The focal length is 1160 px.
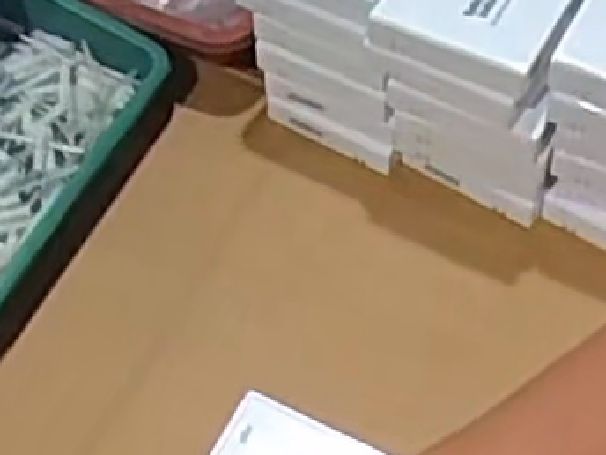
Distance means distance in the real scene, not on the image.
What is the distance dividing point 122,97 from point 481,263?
23.6cm

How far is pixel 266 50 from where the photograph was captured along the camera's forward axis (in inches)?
26.23

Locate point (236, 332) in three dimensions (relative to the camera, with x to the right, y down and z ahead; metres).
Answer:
(-0.035, 0.056, 0.622)

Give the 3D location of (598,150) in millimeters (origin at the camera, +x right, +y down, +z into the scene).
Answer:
(150, -39, 602)

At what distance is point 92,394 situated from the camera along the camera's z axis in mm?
612

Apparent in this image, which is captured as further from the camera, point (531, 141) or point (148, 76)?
point (148, 76)

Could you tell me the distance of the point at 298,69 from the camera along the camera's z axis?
66.4 centimetres

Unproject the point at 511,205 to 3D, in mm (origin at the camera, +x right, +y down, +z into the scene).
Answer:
(116, -12, 658)

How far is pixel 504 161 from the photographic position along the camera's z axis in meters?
0.63

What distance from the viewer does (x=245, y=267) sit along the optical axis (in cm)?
63.8

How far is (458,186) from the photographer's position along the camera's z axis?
26.50 inches

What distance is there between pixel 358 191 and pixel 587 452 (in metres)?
0.30

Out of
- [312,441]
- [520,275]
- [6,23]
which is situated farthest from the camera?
[6,23]

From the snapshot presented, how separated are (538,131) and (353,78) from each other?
0.358 ft

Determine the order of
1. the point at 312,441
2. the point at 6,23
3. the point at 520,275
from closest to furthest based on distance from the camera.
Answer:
the point at 312,441 → the point at 520,275 → the point at 6,23

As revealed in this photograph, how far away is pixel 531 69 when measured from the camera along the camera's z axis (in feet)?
1.88

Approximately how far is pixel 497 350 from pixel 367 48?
172mm

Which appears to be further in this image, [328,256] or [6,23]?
[6,23]

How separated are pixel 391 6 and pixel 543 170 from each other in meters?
0.12

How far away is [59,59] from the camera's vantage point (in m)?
0.71

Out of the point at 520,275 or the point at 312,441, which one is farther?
the point at 520,275

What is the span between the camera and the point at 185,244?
2.096 feet

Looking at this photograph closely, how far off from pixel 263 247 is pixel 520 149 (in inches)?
5.86
